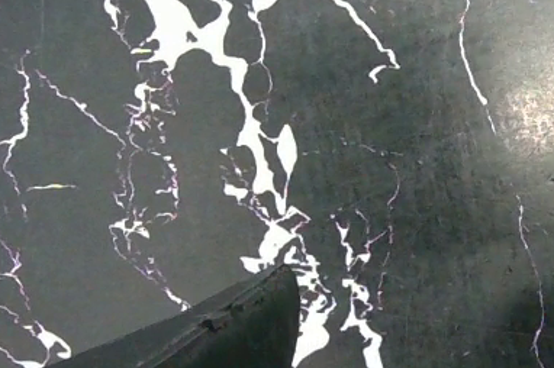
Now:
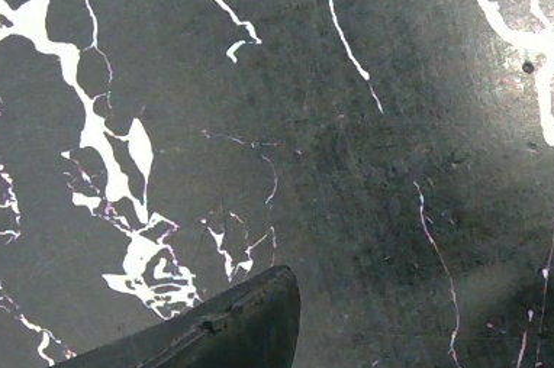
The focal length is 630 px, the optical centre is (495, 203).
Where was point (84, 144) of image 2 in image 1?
[241, 143]
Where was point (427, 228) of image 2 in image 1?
[523, 235]
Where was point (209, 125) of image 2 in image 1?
[348, 134]
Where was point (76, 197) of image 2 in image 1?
[227, 188]
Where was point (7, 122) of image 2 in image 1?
[180, 120]
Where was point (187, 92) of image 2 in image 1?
[333, 104]
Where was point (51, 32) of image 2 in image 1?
[227, 48]
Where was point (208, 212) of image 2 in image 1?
[337, 208]
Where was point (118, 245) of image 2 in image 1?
[257, 232]
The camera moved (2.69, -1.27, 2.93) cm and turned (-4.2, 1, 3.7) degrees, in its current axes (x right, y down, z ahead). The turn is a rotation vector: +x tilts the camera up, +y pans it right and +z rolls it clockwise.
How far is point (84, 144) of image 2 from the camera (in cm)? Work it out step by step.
Same point in image 1: (241, 143)
Lens distortion: small
With the camera's turn undone = (241, 143) rotated by (4.2, -1, -3.7) degrees = (221, 113)
Parallax in x = 221 − 84 = 137 px
Pixels from centre = 221 − 495 = -274 px
Depth = (focal length × move right − pixels from centre × move ahead) ÷ parallax = (630 × 2.69 − (-274) × 2.93) ÷ 137 = (1694.7 − (-802.82)) ÷ 137 = 2497.52 ÷ 137 = 18.2 cm
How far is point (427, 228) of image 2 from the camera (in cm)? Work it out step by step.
Same point in image 1: (523, 235)
Lens distortion: small
With the camera's turn undone = (523, 235) rotated by (4.2, -1, -3.7) degrees = (512, 187)
Parallax in x = 512 − 427 = 85 px
Pixels from centre = 512 − 495 = 17 px
Depth = (focal length × move right − pixels from centre × move ahead) ÷ parallax = (630 × 2.69 − 17 × 2.93) ÷ 85 = (1694.7 − 49.81) ÷ 85 = 1644.89 ÷ 85 = 19.4 cm
